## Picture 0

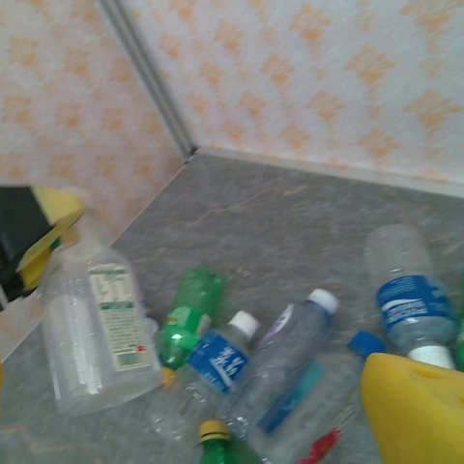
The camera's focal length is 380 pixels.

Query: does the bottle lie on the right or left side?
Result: Left.
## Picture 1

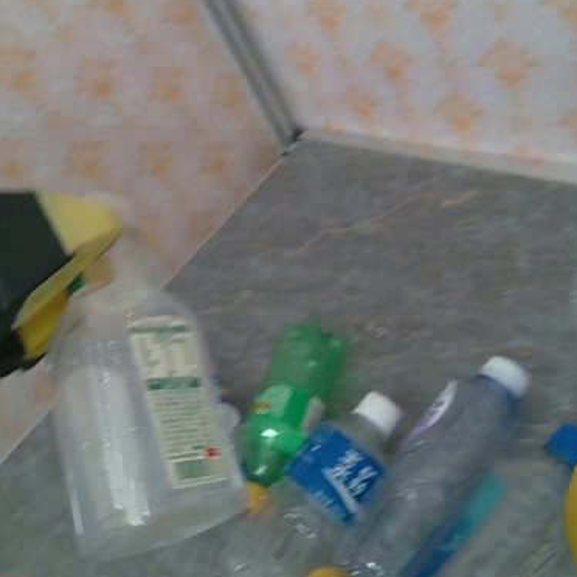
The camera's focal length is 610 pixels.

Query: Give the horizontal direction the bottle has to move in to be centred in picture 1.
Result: Right.
